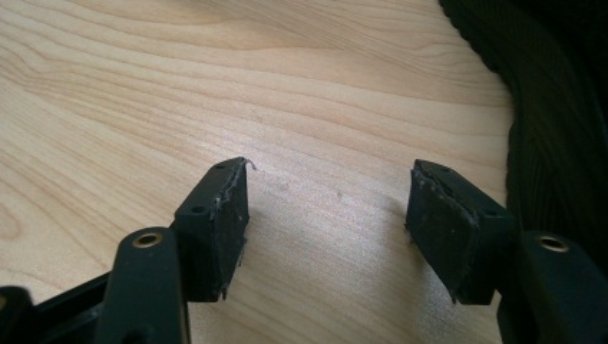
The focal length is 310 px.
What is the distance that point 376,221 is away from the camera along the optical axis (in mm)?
108

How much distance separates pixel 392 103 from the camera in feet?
0.438

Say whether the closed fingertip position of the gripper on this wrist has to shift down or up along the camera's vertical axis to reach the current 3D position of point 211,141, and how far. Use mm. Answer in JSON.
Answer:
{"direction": "up", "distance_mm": 19}

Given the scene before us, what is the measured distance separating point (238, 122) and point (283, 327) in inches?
3.07

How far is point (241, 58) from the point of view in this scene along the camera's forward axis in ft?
0.480

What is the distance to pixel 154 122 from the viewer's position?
5.02 inches

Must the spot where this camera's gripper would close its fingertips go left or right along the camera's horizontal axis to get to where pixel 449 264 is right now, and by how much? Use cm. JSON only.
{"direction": "right", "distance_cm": 2.5}

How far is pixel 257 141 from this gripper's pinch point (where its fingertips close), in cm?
3.5

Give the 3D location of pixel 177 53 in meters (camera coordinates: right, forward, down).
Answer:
(-0.060, 0.147, -0.056)

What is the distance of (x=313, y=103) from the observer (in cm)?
13.3

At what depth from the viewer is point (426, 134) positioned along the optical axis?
0.413 feet

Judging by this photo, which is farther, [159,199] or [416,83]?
[416,83]

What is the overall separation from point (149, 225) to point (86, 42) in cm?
10.8

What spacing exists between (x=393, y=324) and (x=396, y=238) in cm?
2.7

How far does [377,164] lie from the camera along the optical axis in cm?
11.9

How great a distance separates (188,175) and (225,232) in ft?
0.168

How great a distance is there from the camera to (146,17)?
6.33 inches

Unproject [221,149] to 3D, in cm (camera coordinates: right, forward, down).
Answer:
(-3.2, 12.1, -0.9)

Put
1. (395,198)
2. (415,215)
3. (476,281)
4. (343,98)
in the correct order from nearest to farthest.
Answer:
(476,281) → (415,215) → (395,198) → (343,98)

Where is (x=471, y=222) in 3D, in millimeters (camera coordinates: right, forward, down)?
(35, 65, 11)

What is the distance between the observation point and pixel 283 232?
0.345 feet

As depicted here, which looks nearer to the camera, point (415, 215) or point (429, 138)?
point (415, 215)

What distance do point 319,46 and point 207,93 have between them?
5.8 centimetres

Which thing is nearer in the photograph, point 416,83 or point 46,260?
point 46,260

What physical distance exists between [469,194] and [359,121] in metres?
0.064

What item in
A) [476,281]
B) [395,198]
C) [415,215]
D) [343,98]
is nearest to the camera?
[476,281]

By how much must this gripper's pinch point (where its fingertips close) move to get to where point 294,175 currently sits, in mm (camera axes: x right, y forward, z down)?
(-12, 4, -5)
